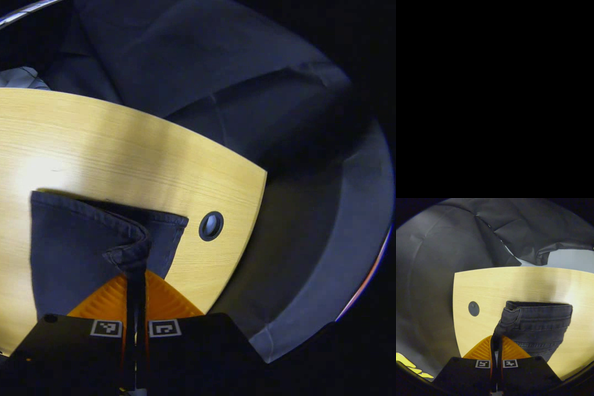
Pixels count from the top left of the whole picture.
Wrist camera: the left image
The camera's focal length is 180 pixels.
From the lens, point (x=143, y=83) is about 45.1cm away.
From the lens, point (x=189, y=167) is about 26.0cm away.
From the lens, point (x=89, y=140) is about 16.9cm away.
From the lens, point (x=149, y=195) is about 22.9cm away.
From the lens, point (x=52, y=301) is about 14.9cm away.
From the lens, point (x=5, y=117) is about 9.1cm away.
